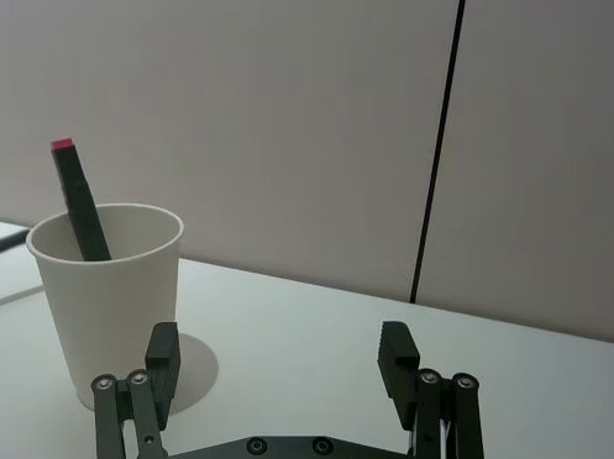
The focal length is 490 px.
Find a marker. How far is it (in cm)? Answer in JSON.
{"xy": [80, 206], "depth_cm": 29.8}
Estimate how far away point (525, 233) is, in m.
0.376
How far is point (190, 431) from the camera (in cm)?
28.9
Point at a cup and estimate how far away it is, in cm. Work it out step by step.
Position in the image: (108, 305)
Edges: (53, 318), (175, 278)
Apparent span = sqrt((175 - 53)**2 + (318 - 278)**2) = 128 px
Actual span ~ 7.1 cm
Distance = focal length * actual span / apparent span = 490 * 7.1 / 128 = 27.2 cm
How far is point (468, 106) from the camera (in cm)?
35.8
